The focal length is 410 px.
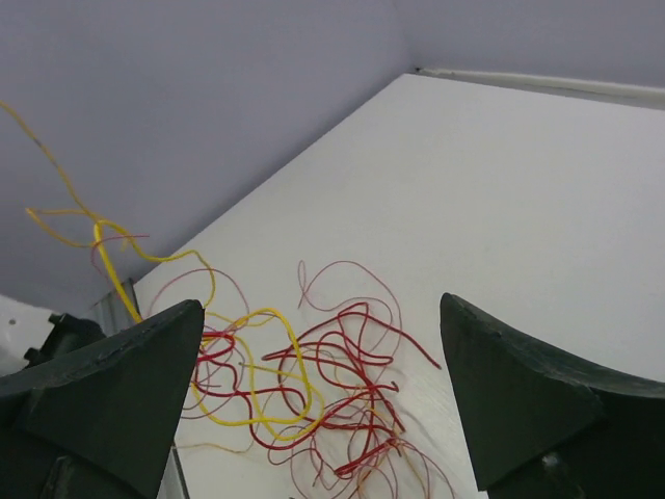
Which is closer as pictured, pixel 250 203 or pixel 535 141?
pixel 535 141

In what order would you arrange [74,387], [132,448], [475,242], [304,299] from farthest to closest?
[304,299] > [475,242] > [132,448] > [74,387]

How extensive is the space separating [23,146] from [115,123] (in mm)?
135

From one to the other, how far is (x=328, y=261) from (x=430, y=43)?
542 millimetres

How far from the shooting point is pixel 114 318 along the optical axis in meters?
0.711

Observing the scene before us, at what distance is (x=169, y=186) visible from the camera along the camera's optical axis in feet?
2.466

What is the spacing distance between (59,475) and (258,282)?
53.3 cm

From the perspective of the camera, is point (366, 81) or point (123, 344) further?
point (366, 81)

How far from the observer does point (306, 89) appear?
2.620 feet

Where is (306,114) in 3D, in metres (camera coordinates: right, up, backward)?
(-0.057, 0.275, -0.821)

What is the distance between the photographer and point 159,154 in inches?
28.28

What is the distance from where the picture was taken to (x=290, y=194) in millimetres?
727

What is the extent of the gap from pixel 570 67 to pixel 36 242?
89.6 cm

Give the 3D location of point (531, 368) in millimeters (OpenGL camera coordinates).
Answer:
(39, -23, -81)

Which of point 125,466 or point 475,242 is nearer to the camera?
point 125,466

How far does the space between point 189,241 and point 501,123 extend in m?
0.573

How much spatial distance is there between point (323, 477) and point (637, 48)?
62.7 centimetres

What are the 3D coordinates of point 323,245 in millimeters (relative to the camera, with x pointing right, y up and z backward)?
(-16, 9, -592)

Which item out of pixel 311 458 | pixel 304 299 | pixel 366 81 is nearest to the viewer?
pixel 311 458

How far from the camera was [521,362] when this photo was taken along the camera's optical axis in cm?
8.5

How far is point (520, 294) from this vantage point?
16.02 inches

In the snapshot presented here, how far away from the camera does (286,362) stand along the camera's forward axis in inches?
18.85

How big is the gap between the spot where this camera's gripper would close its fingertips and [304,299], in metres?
0.388

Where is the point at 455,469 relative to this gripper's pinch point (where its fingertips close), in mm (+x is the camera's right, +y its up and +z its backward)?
(103, -156, -180)

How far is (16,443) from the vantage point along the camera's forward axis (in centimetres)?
6.2

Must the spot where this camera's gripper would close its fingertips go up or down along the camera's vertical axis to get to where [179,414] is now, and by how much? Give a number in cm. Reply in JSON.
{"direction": "down", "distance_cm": 3.1}

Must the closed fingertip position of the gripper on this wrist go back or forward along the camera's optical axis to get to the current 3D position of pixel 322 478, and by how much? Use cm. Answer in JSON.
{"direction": "forward", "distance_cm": 22.2}
